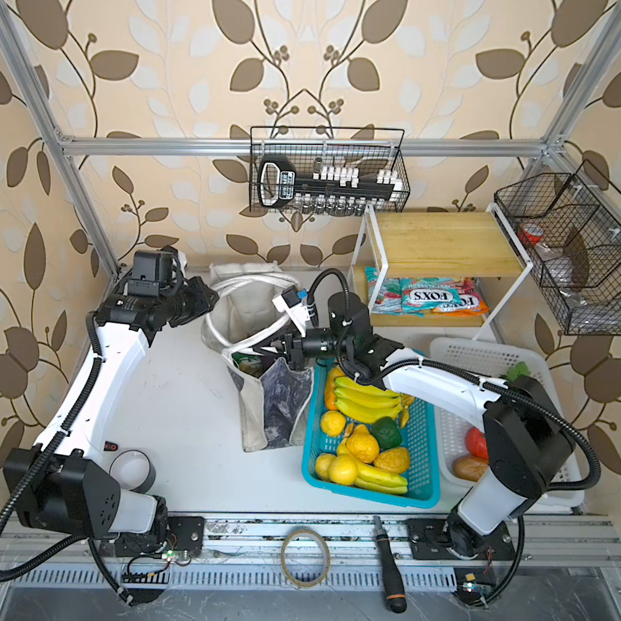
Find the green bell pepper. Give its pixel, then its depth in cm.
(386, 429), 83.3 cm
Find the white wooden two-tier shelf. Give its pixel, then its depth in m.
(435, 245), 0.811 m
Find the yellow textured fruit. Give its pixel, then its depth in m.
(359, 440), 0.821 m
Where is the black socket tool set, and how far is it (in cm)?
(321, 189), 86.7 cm
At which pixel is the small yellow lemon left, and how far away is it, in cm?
(333, 422), 85.6 cm
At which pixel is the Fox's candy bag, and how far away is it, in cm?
(418, 296), 88.5 cm
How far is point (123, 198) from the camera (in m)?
1.06
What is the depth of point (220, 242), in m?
1.17
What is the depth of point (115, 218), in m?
1.12
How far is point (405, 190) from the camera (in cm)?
84.2
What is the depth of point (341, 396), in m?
0.88
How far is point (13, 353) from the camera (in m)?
0.80
